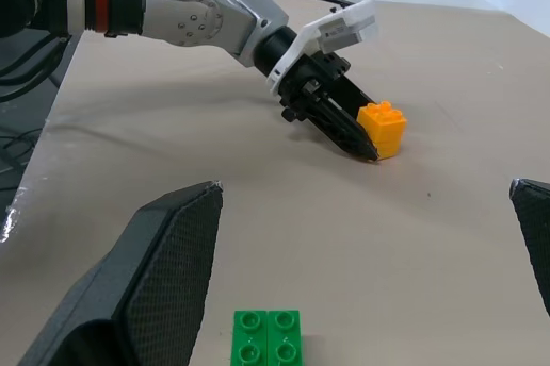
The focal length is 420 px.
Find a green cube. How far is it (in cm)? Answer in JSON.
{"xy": [262, 352], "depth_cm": 18.4}
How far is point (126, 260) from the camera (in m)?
0.064
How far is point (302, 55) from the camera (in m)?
0.348
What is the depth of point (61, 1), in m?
0.285
